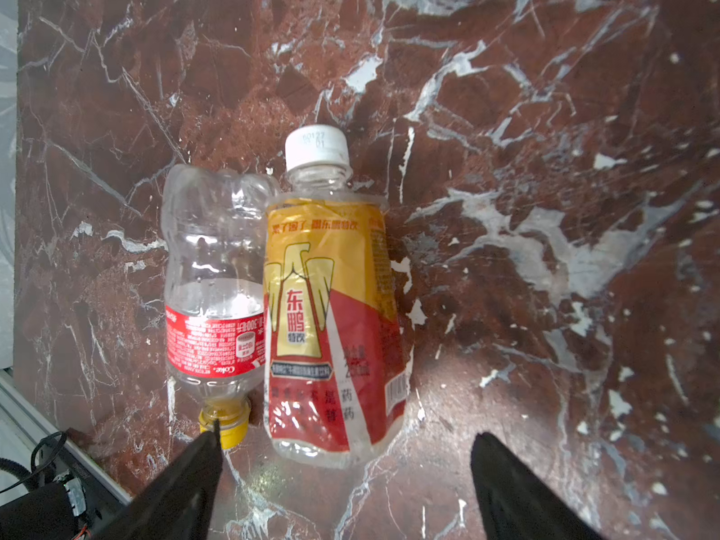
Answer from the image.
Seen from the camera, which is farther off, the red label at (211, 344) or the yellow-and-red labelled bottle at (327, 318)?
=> The red label sits farther back.
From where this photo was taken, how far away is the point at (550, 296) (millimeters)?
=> Maybe 132mm.
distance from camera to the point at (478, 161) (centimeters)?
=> It's about 14.3cm away.
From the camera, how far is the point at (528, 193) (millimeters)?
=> Close to 135mm.
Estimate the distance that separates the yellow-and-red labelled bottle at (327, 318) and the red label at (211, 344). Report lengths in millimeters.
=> Looks like 74mm.
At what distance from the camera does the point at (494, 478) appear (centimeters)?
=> Roughly 8.2cm.
